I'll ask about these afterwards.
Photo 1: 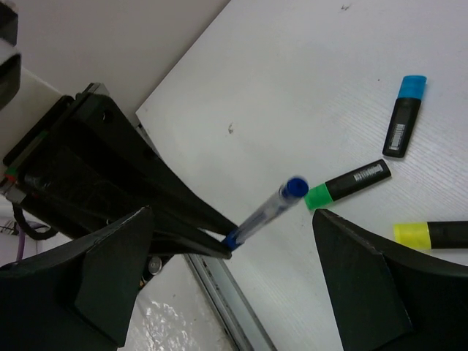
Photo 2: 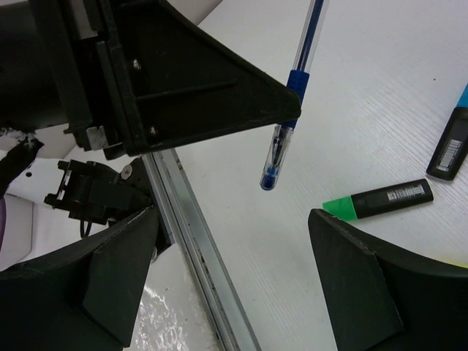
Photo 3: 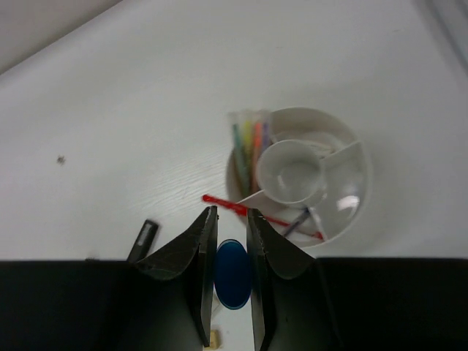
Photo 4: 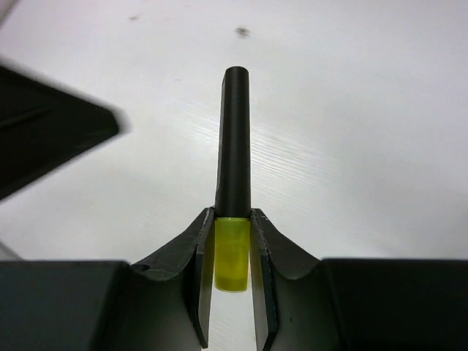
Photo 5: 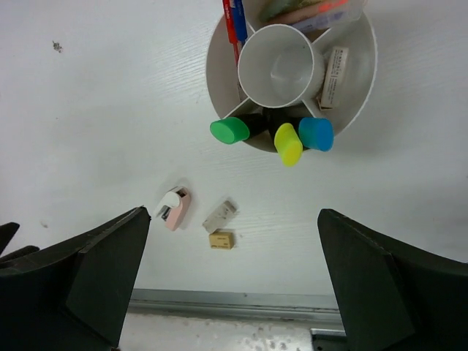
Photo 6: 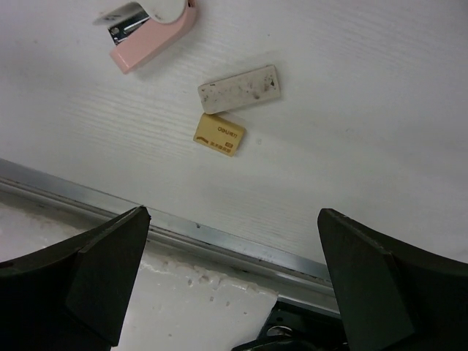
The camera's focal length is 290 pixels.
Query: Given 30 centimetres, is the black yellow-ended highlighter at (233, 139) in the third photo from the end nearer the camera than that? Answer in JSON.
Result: {"answer": true}
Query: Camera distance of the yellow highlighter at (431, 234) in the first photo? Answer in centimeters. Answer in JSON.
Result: {"answer_cm": 28.3}
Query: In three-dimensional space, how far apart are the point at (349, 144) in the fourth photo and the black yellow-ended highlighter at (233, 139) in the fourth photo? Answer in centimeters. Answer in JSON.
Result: {"answer_cm": 24.8}
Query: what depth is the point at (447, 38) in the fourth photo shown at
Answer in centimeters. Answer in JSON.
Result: {"answer_cm": 35.1}
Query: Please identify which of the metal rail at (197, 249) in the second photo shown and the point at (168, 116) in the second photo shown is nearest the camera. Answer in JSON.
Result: {"answer": "point at (168, 116) in the second photo shown"}
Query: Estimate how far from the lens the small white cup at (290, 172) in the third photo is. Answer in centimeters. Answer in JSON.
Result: {"answer_cm": 36.0}
